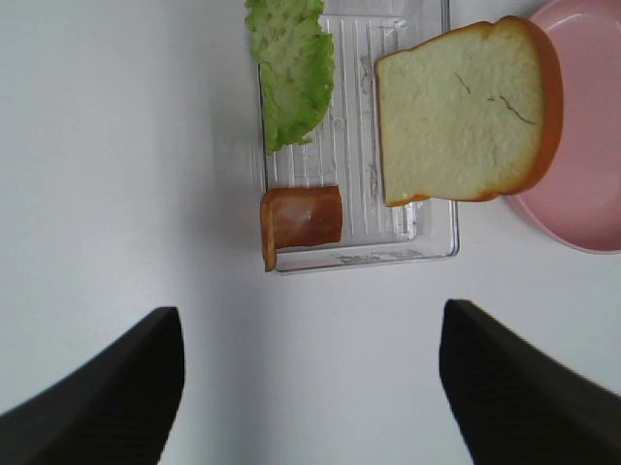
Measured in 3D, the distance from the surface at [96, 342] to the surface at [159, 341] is twenty-five centimetres.
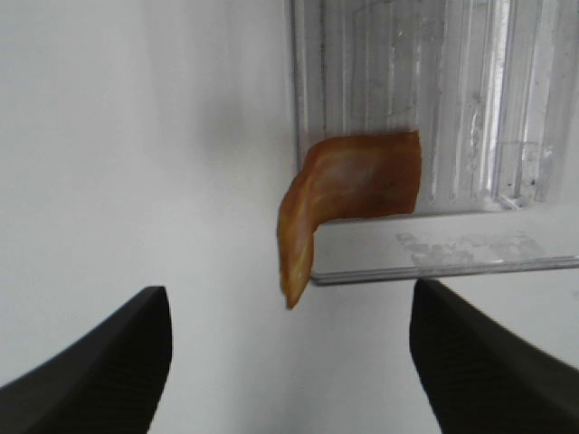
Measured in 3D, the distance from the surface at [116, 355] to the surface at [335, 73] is seventeen centimetres.
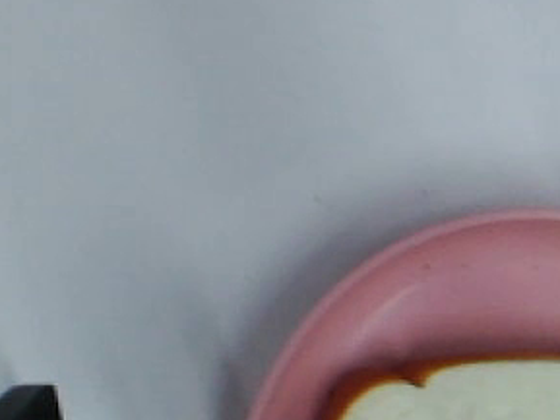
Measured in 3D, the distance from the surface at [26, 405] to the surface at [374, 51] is twenty-five centimetres.
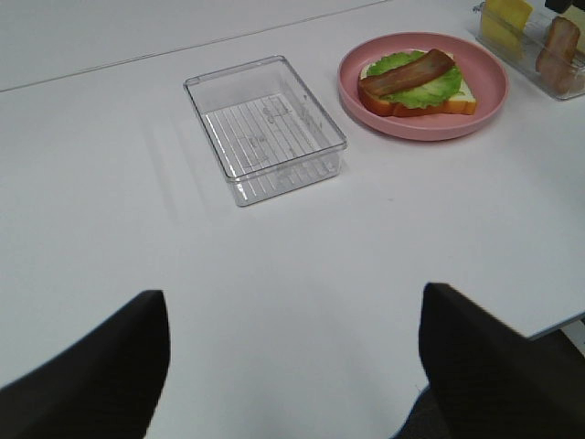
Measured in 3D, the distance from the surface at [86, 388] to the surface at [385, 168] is forty-six centimetres.
